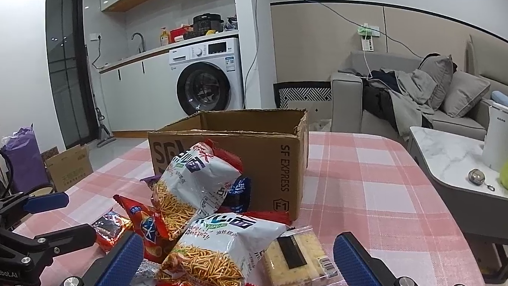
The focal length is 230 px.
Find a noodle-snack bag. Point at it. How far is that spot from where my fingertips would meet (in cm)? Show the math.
Where the fingertips would meet: at (240, 233), depth ≈ 12.9 cm
Noodle-snack bag: at (193, 187), depth ≈ 21.3 cm
Ahead = object depth - fingertip depth = 21.3 - 12.9 = 8.4 cm
Right of the fingertips ≈ -4.3 cm
Down from the fingertips ≈ -2.0 cm
Distance = √(ahead² + right² + down²) = √(8.4² + (-4.3)² + (-2.0)²) = 9.6 cm
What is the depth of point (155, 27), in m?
2.42
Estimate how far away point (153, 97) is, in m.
2.29
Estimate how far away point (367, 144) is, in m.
0.50
